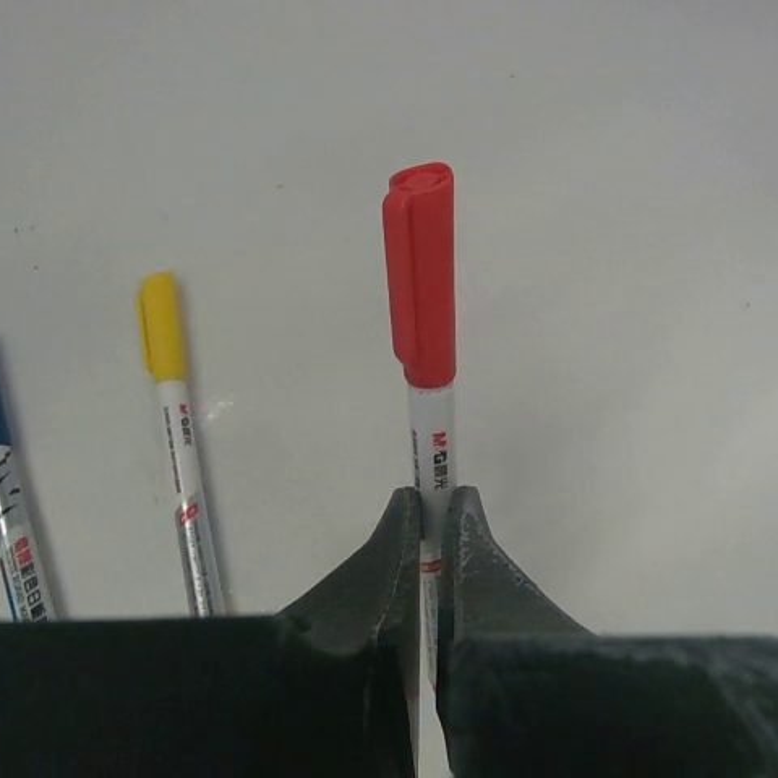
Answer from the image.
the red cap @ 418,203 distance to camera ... 10.5cm.
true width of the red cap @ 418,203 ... 1.2cm.
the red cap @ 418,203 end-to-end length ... 4.2cm.
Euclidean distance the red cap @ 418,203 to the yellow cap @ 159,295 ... 16.4cm.
